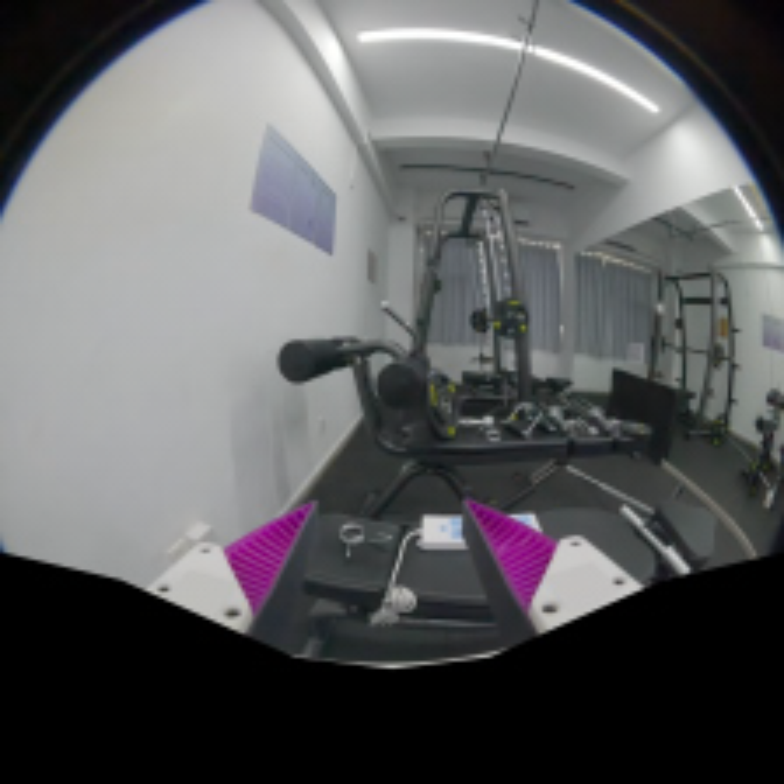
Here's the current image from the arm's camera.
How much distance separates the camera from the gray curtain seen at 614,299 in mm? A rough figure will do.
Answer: 4187 mm
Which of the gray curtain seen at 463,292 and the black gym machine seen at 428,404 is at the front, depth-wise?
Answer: the black gym machine
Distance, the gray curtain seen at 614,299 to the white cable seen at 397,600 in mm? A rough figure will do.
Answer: 5777 mm
